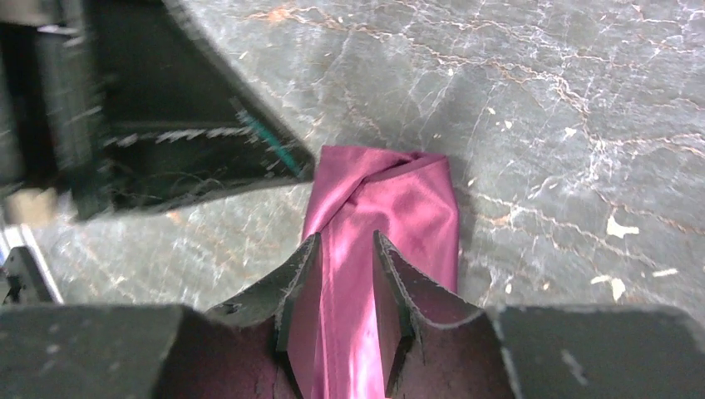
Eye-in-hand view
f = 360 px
Taking the point at 158,154 as the reference, how far behind it is the point at 338,254 in depth, in millimetres?
85 mm.
does the point at 449,42 sit closer to the lens than the point at 579,70 does
No.
Quick check: how far is the point at 449,42 from the point at 265,314, in millimetres?
171 mm.
Distance from camera: which is greater, the point at 203,192 or the point at 663,45?
The point at 663,45.
Give the depth of the point at 265,314 relative to the camera. I need it in millimetres.
70 mm.
